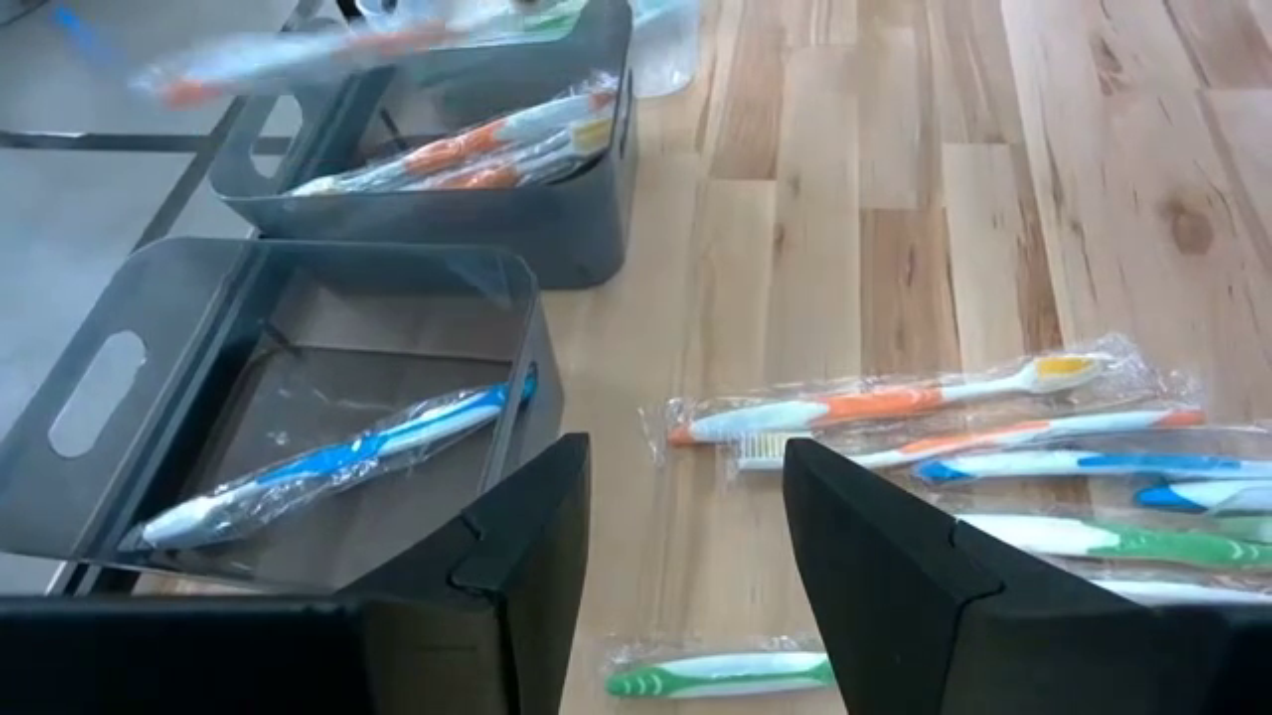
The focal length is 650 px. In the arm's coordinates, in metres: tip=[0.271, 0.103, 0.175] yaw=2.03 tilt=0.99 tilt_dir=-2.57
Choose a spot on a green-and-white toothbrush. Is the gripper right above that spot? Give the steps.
Green-and-white toothbrush: at (740, 674)
Spot straight below the gripper: (745, 669)
Gap right in the picture ≈ -0.003 m
Gap up in the picture ≈ -0.001 m
Picture right, in the arm's axes = (cos(yaw), sin(yaw)) = (cos(2.03), sin(2.03)) = (-0.443, 0.896)
Picture up, in the arm's axes = (-sin(yaw), cos(yaw)) = (-0.896, -0.443)
Move = gap right · picture right + gap up · picture up = -0.003 · (-0.443, 0.896) + (-0.001) · (-0.896, -0.443) = (0.002, -0.002) m
New position = tip + move = (0.271, 0.103) + (0.002, -0.002) = (0.273, 0.101) m
Length of the move = √(0.002² + (-0.002)²) = 0.003 m
Lined up (within 0.02 m)? 0.003 < 0.02, so yes
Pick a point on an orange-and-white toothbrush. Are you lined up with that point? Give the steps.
Orange-and-white toothbrush: at (1058, 374)
Spot straight below the gripper: (745, 669)
Gap right in the picture ≈ 0.143 m
Gap up in the picture ≈ 0.108 m
Picture right, in the arm's axes = (cos(yaw), sin(yaw)) = (cos(2.03), sin(2.03)) = (-0.443, 0.896)
Picture up, in the arm's axes = (-sin(yaw), cos(yaw)) = (-0.896, -0.443)
Move = gap right · picture right + gap up · picture up = 0.143 · (-0.443, 0.896) + 0.108 · (-0.896, -0.443) = (-0.160, 0.080) m
New position = tip + move = (0.271, 0.103) + (-0.160, 0.080) = (0.111, 0.183) m
Length of the move = √((-0.160)² + 0.080²) = 0.179 m
Lined up (within 0.02 m)? 0.179 ≥ 0.02, so no
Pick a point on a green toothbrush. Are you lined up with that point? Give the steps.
Green toothbrush: at (1044, 535)
Spot straight below the gripper: (745, 669)
Gap right in the picture ≈ 0.117 m
Gap up in the picture ≈ 0.042 m
Picture right, in the arm's axes = (cos(yaw), sin(yaw)) = (cos(2.03), sin(2.03)) = (-0.443, 0.896)
Picture up, in the arm's axes = (-sin(yaw), cos(yaw)) = (-0.896, -0.443)
Move = gap right · picture right + gap up · picture up = 0.117 · (-0.443, 0.896) + 0.042 · (-0.896, -0.443) = (-0.089, 0.086) m
New position = tip + move = (0.271, 0.103) + (-0.089, 0.086) = (0.182, 0.189) m
Length of the move = √((-0.089)² + 0.086²) = 0.124 m
Lined up (within 0.02 m)? 0.124 ≥ 0.02, so no
